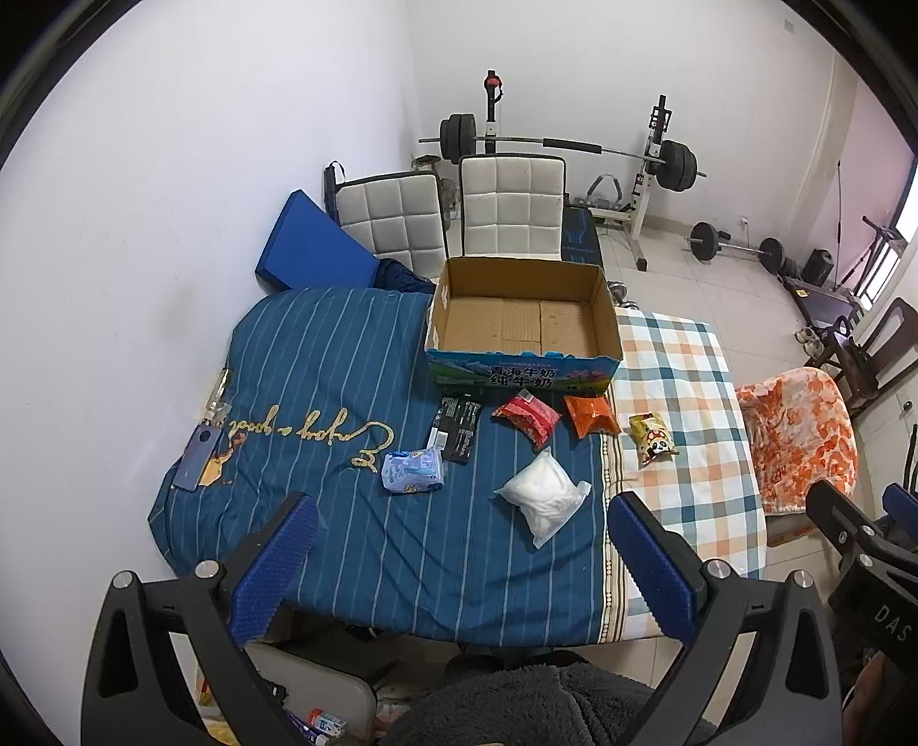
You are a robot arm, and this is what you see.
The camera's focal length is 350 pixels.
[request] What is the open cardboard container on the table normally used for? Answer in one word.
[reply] Storage
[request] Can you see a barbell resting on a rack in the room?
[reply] Yes, a barbell is resting on a rack near the back wall.
[request] Please work out how wide the black pack @ [455, 428] is.
[reply] about 72 mm
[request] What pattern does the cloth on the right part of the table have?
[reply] It has a checked pattern.
